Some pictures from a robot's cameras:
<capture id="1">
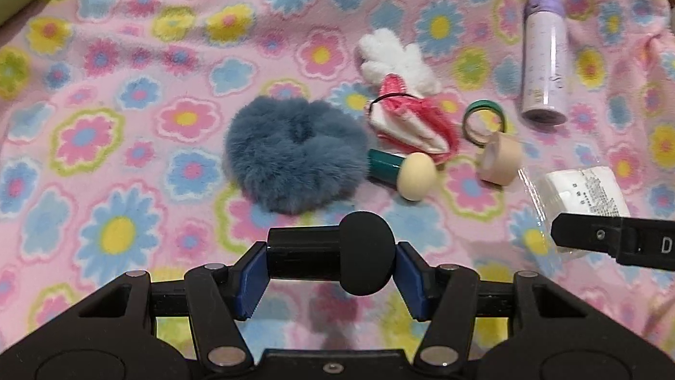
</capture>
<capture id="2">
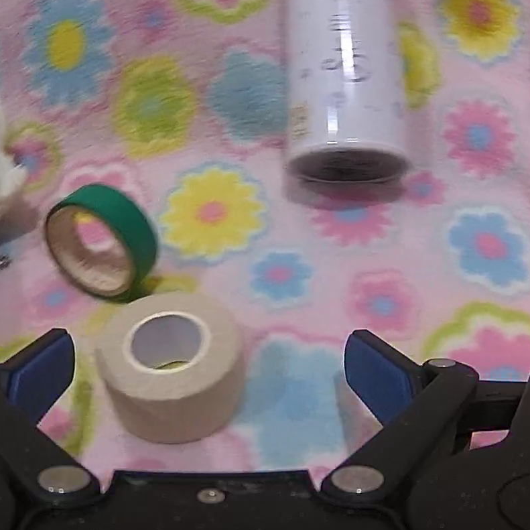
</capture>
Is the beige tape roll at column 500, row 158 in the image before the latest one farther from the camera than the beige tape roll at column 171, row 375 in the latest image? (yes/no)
Yes
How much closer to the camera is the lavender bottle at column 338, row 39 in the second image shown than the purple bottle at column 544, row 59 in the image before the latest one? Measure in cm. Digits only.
16.1
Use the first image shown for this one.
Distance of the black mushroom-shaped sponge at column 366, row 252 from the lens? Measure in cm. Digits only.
14.1
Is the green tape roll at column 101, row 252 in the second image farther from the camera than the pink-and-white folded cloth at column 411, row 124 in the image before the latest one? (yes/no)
No
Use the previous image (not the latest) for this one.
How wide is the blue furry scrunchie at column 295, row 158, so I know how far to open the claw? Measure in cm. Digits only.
10.4
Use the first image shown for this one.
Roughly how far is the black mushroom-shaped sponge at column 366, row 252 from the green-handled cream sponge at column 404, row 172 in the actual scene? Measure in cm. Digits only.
14.0
